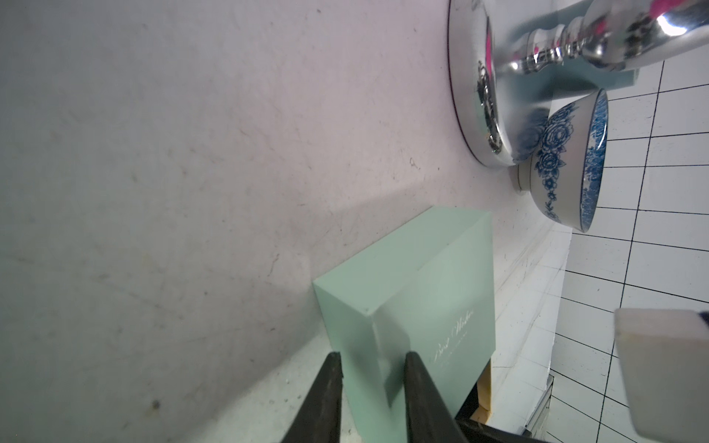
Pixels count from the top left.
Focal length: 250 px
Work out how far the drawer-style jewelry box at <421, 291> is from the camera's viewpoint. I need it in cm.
Estimated at 9.4cm.

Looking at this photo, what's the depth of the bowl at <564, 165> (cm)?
Its depth is about 20.0cm.

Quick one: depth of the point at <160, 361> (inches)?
I'd estimate 2.8in.

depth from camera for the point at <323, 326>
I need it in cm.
I'd estimate 11.0cm.

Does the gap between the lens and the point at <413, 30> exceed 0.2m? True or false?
false

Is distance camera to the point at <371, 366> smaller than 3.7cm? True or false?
false

